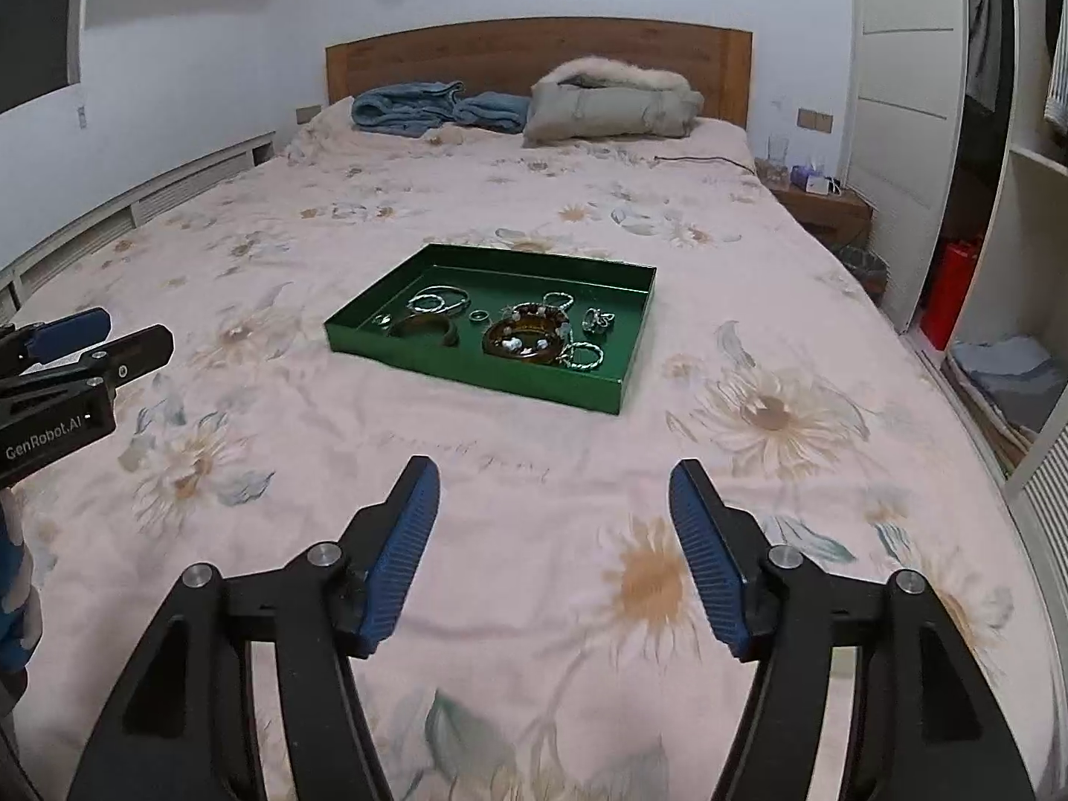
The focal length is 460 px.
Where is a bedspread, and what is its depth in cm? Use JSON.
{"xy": [553, 662], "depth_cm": 19.7}
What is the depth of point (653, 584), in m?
0.232
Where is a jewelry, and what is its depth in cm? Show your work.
Pixel: (587, 346)
Edges: (558, 356), (604, 356)
Span in the image = 604 − 558 = 46 px
Real span ≈ 4.2 cm
Distance from the camera = focal length × real span / span in the image = 460 × 4.2 / 46 = 42.0 cm
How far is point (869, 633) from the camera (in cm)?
5.3
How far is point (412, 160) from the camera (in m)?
1.259
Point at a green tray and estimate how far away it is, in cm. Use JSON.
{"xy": [500, 279], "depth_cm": 55.9}
